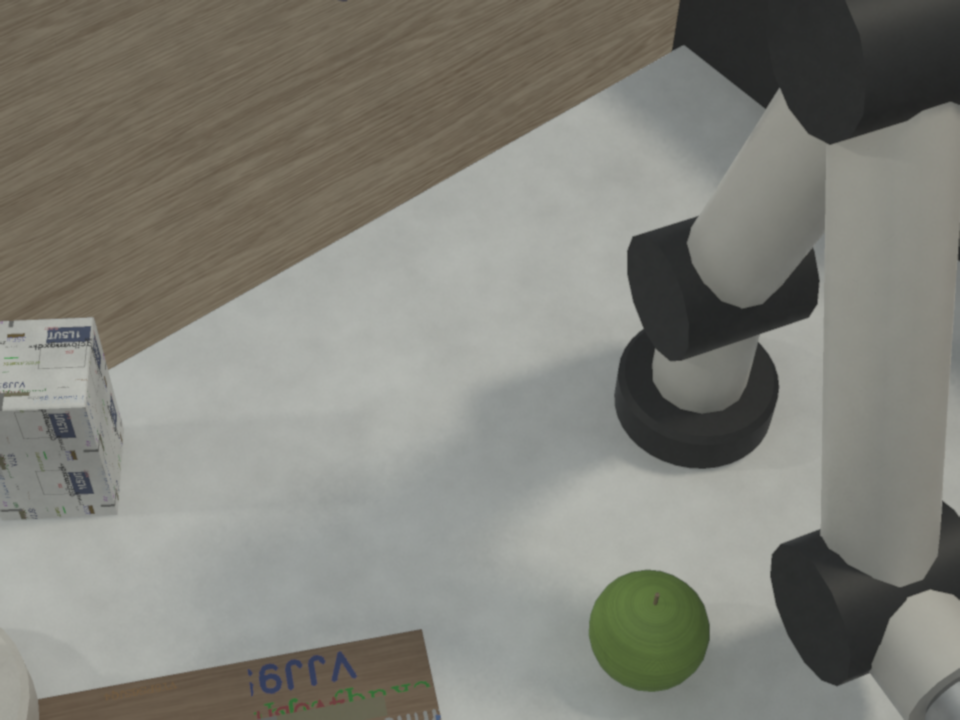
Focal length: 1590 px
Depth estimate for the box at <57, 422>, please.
Approx. 90.4 cm.
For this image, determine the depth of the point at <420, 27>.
Approx. 266.4 cm.
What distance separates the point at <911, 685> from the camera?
Approx. 79.6 cm.
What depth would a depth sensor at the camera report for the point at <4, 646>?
Approx. 89.0 cm.
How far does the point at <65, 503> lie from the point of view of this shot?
Approx. 97.1 cm.
